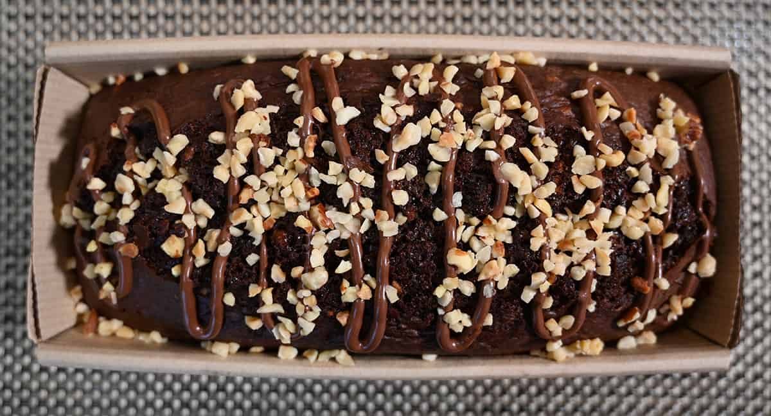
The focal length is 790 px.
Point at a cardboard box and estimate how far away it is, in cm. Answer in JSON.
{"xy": [146, 56], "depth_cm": 23.3}
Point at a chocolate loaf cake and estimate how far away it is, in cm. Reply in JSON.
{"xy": [392, 204], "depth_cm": 21.6}
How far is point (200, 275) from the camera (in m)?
0.22
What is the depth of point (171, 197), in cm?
22.1
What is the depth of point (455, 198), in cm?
21.6
